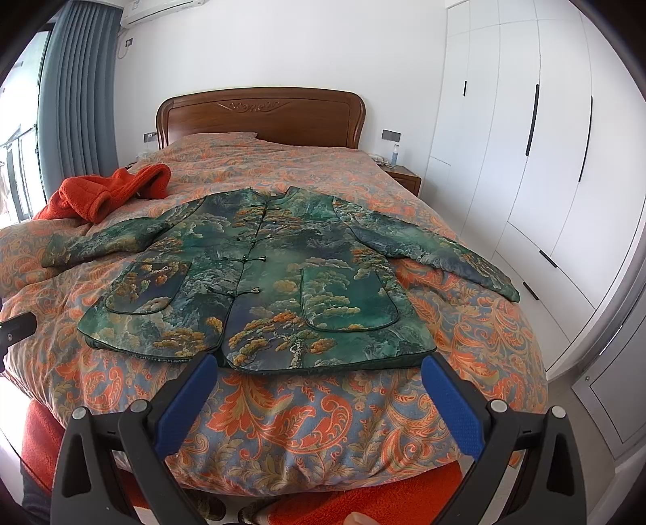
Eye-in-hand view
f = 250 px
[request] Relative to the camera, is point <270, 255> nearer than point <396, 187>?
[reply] Yes.
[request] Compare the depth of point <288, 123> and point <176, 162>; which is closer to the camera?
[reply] Point <176, 162>.
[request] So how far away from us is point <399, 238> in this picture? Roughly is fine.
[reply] About 54 cm.
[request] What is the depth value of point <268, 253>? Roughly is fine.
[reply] About 47 cm.
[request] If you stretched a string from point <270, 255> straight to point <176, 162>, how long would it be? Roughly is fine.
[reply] About 142 cm.
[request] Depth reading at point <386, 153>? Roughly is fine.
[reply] About 226 cm.
